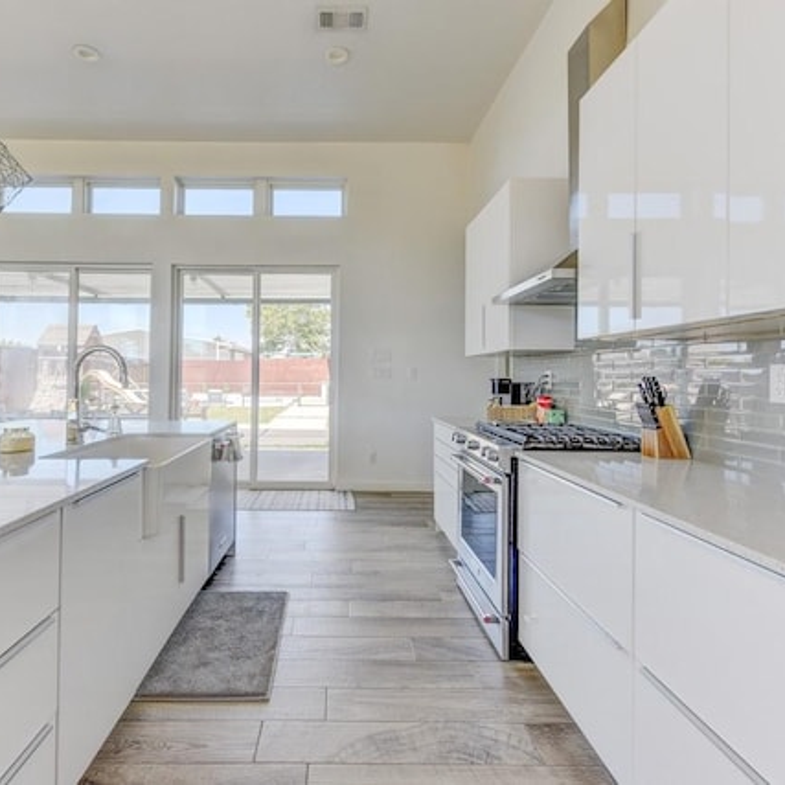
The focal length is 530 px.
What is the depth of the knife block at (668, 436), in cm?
198.7
